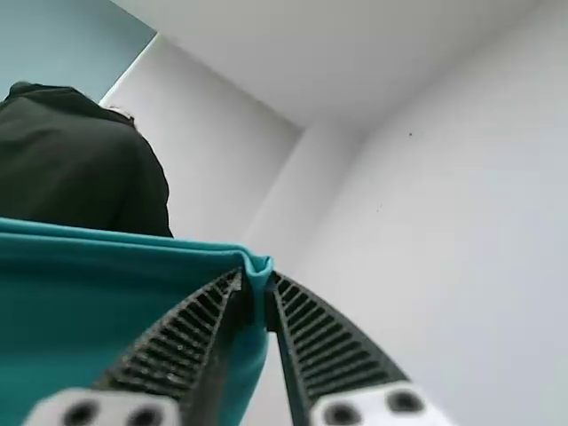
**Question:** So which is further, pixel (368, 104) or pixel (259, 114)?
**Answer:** Pixel (259, 114)

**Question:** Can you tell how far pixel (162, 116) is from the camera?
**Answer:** 119.6 cm

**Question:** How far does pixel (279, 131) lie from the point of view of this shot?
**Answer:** 126.0 cm

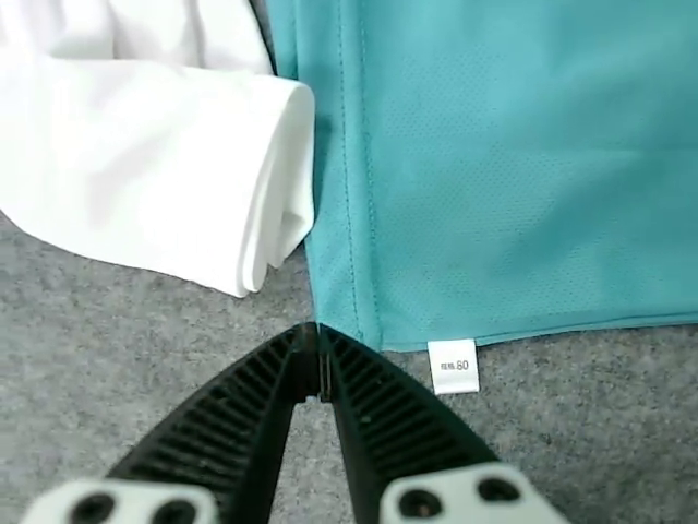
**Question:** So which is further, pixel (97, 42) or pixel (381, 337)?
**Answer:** Pixel (381, 337)

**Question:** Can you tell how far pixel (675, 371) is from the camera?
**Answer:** 15.9 cm

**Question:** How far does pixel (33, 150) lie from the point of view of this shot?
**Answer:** 14.1 cm

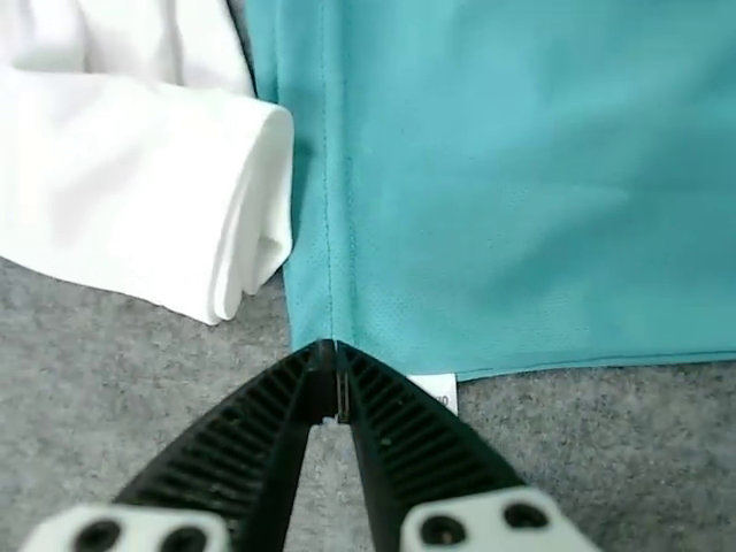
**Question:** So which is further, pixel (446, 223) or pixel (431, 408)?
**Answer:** Pixel (446, 223)

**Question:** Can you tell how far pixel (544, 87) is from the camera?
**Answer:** 14.5 cm

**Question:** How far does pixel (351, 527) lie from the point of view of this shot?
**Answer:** 18.2 cm

